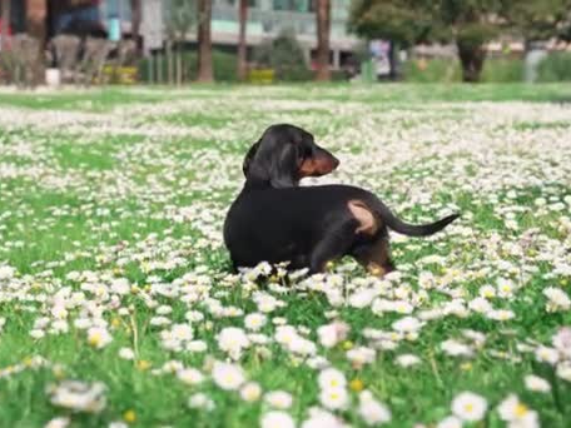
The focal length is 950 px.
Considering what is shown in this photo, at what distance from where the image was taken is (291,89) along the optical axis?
4216 cm

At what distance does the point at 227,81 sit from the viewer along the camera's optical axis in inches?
2320

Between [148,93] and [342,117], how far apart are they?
1560cm

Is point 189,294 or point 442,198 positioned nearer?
point 189,294

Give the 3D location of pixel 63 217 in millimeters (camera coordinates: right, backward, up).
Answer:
(-2261, -9637, -32)

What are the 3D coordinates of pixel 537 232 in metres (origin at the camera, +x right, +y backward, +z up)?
(1.65, -6.30, -0.12)

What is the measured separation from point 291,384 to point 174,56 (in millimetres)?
57227

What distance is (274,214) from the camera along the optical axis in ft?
16.4

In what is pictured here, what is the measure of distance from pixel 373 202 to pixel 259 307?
48.5 inches

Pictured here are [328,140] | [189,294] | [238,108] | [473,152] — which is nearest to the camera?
[189,294]

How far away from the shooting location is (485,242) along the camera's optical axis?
598 centimetres

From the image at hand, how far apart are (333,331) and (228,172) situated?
10025 millimetres

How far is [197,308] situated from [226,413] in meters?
1.74

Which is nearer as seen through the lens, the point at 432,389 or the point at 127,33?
the point at 432,389

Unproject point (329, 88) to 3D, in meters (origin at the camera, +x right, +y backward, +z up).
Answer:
(2.00, -43.10, 5.67)

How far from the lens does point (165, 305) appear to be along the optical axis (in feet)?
14.6

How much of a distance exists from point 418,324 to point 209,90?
37.8 metres

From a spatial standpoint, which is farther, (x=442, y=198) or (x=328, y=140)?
(x=328, y=140)

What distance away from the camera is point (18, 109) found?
2707cm

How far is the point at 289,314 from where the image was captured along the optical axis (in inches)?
167

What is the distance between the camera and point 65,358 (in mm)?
3509

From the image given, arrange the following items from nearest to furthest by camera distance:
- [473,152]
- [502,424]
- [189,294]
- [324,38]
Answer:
1. [502,424]
2. [189,294]
3. [473,152]
4. [324,38]

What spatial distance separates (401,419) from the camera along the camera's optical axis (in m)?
2.89
